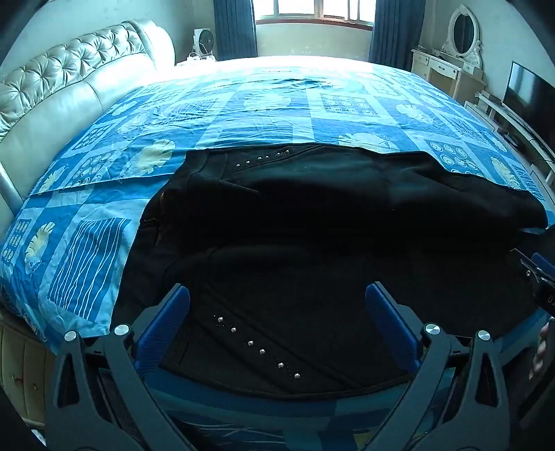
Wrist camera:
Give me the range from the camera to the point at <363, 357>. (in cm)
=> About 13.9 centimetres from the camera.
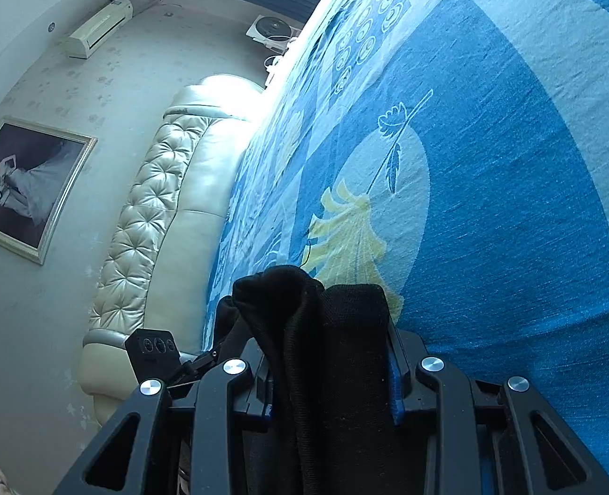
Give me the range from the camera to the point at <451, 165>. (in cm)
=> About 9.6 centimetres from the camera.
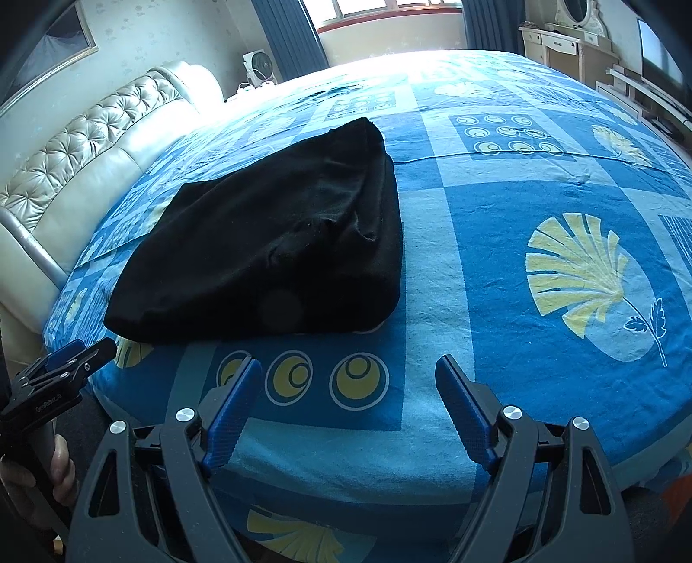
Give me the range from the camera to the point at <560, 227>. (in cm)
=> About 16.3 centimetres from the camera.
